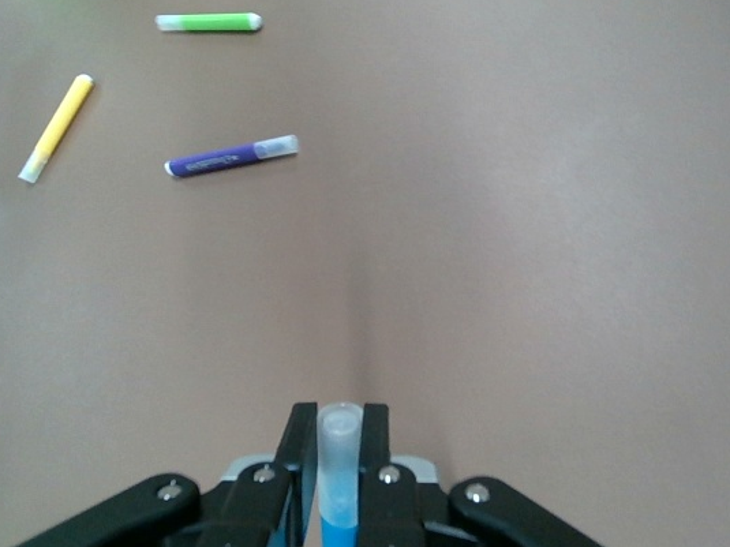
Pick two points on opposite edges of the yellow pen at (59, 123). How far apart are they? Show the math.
Actual size ≈ 13.4 cm
Edges: (25, 181), (88, 75)
Size in the image = √((88 - 25)² + (181 - 75)²) = 123 px
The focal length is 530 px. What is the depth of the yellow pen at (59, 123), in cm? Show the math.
Distance = focal length × actual size / size in the image = 530 × 13.4 / 123 = 57.7 cm
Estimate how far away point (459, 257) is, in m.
0.374
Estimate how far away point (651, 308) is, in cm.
32.1
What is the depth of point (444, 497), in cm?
11.8
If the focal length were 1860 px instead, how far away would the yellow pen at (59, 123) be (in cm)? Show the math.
Distance = focal length × actual size / size in the image = 1860 × 13.4 / 123 = 202.6 cm
